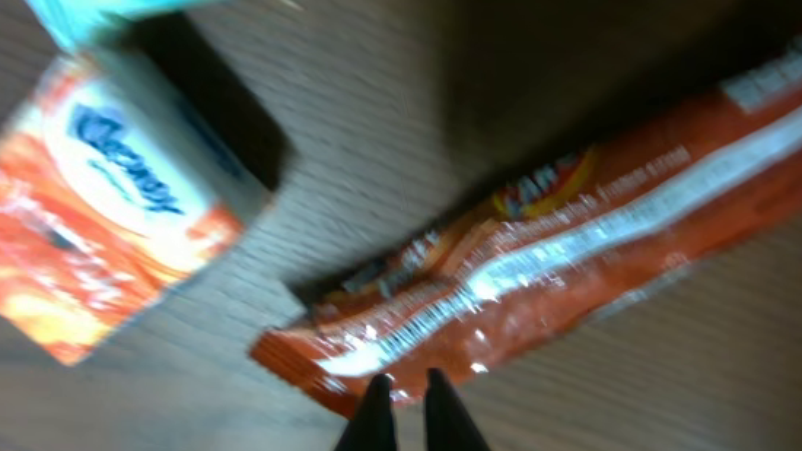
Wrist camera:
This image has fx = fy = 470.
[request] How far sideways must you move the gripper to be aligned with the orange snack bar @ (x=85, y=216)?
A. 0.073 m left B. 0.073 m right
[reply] A
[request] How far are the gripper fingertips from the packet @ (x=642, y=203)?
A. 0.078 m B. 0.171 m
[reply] A
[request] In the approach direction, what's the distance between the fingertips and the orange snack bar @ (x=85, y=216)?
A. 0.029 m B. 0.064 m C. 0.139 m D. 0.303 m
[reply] A
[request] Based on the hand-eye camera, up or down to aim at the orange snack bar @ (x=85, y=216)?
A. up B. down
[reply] A
